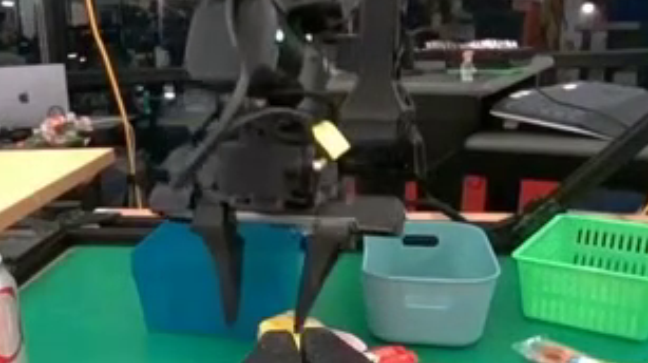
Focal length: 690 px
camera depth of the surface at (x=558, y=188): 29.7 in
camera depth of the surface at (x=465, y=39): 50.5 in
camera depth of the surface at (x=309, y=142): 17.3 in
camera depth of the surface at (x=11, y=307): 13.9 in
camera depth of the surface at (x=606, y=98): 46.2 in
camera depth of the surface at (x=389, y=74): 27.1 in
